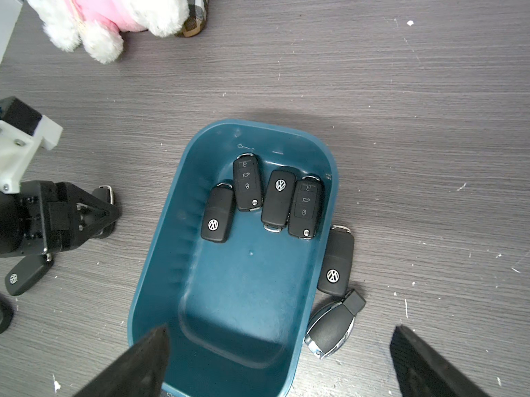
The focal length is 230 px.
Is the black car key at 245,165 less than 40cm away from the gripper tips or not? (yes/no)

Yes.

